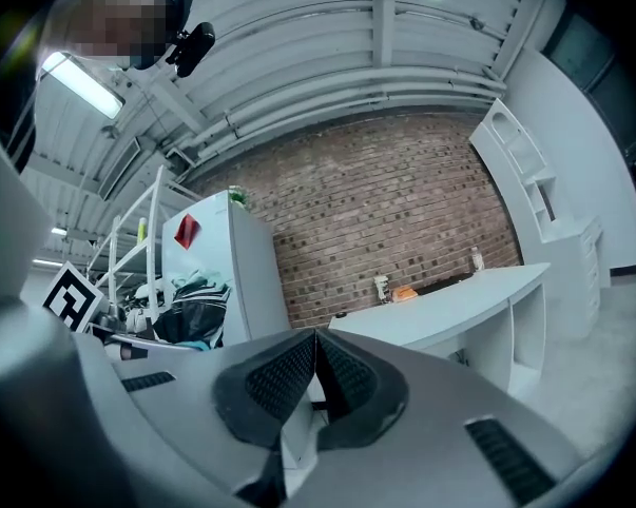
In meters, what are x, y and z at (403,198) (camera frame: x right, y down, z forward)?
(0.660, -0.424, 1.104)

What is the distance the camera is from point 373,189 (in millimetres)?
1154

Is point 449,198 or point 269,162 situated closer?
point 449,198

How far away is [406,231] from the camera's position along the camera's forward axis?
107.1cm

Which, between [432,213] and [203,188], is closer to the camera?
[432,213]

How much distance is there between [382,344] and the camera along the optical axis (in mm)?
82

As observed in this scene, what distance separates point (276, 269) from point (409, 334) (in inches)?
35.66

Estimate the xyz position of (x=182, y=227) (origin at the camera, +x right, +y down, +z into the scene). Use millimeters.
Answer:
(-677, -131, 650)

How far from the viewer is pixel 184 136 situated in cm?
113.0

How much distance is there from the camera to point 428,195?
106.9 cm

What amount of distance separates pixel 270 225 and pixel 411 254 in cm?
110.8

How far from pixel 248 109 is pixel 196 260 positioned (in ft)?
4.353

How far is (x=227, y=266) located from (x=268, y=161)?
1.215 metres

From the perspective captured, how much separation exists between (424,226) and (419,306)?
0.623m

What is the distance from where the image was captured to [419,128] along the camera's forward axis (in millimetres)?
1151

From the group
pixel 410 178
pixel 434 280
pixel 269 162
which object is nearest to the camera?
pixel 434 280

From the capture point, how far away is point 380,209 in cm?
112.6

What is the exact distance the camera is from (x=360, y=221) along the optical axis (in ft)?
3.740

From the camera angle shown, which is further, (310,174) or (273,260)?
(310,174)

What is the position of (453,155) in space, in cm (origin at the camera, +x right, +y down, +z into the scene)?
(125.4, -90.1, 106.2)

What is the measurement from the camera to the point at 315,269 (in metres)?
1.149

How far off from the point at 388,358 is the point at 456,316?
0.695 m

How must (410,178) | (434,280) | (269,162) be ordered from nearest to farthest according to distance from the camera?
(434,280) → (410,178) → (269,162)
